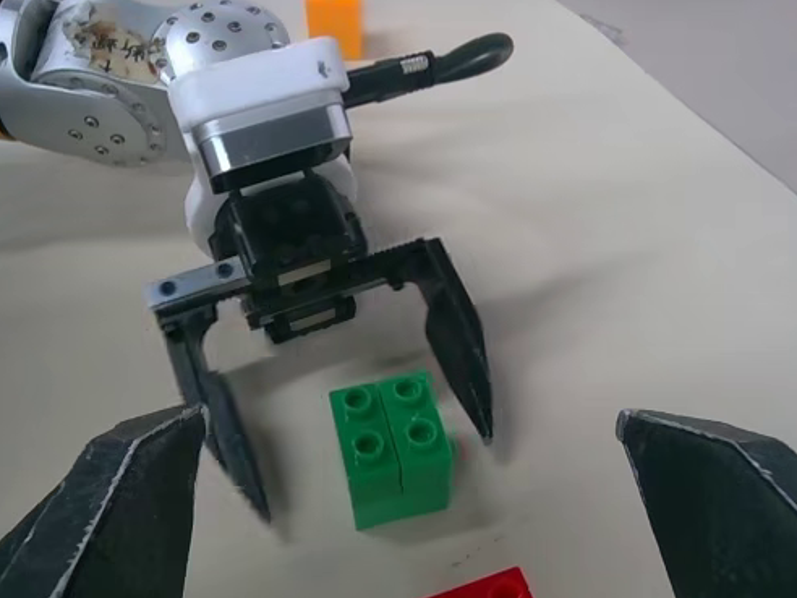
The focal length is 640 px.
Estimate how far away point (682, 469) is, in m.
0.086
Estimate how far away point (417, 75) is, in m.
0.215
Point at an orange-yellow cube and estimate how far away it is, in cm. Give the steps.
Position in the image: (332, 8)
Edges: (306, 13), (360, 13)
Size in pixels = 360 - 306 = 54 px
Real size ~ 3.0 cm
Distance = focal length * real size / size in pixels = 640 * 3.0 / 54 = 35.6 cm
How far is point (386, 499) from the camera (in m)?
0.190
